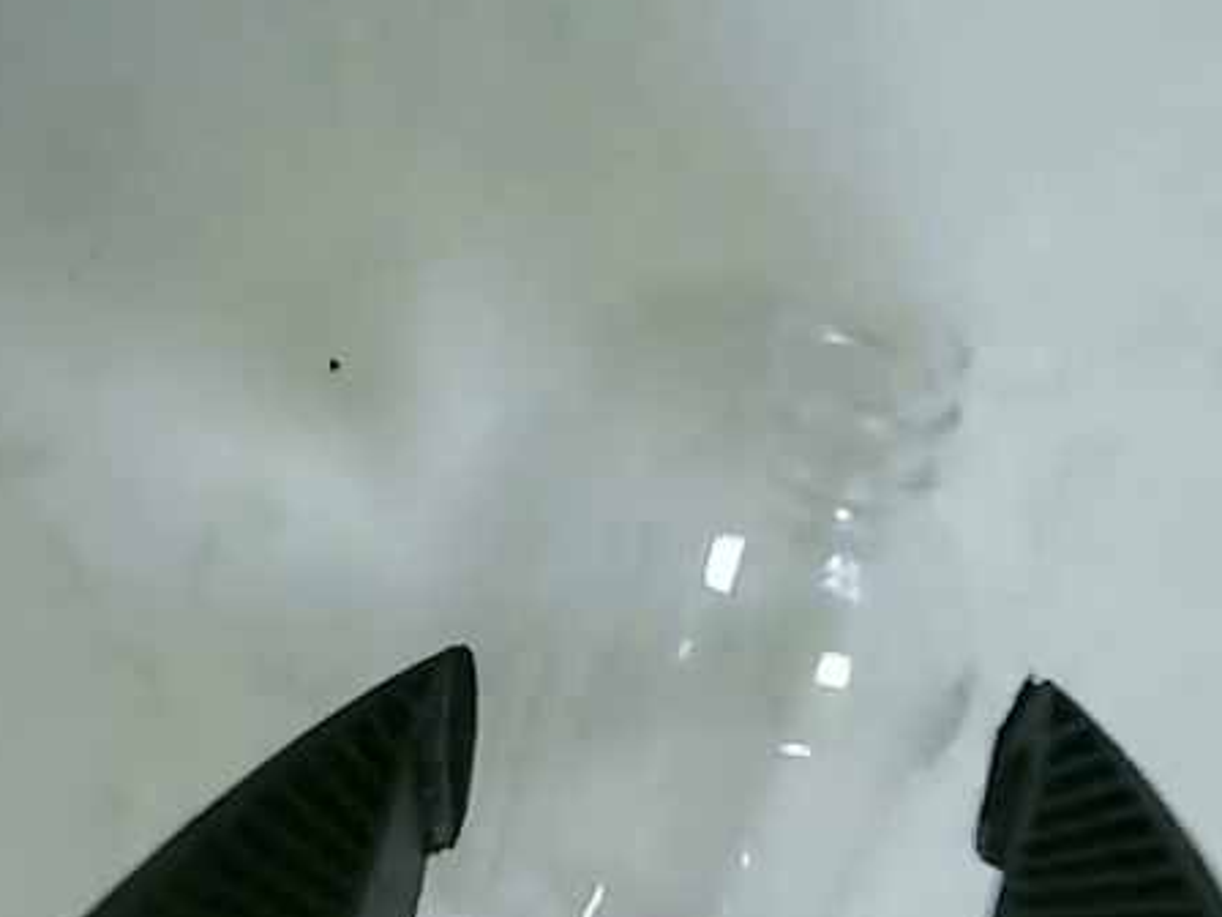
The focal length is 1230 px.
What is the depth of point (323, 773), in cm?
11.7
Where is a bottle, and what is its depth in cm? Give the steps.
Location: (751, 702)
Opposite edges: (530, 723), (896, 800)
Apparent size = √((896 - 530)² + (800 - 723)²) = 374 px
Physical size ≈ 5.3 cm
Distance = focal length × physical size / apparent size = 1230 × 5.3 / 374 = 17.4 cm
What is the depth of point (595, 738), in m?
0.176
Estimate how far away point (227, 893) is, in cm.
9.9
